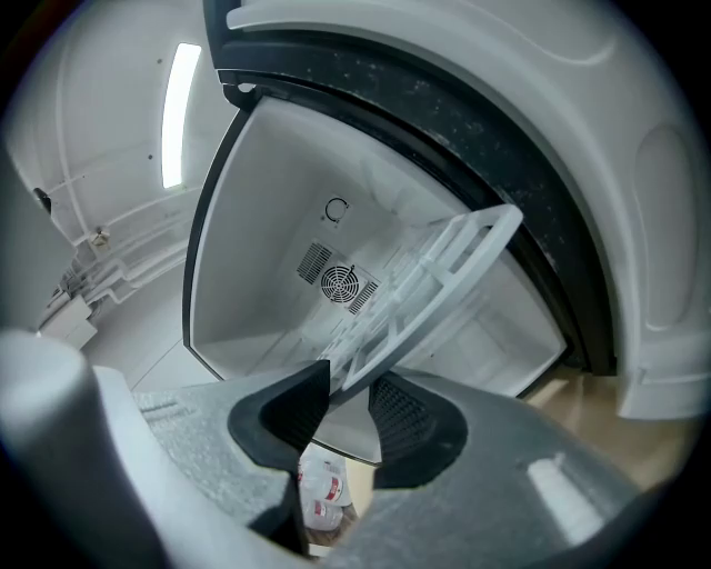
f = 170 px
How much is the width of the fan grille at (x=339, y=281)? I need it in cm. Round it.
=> About 8 centimetres.
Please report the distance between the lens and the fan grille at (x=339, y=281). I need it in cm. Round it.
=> About 35 centimetres.
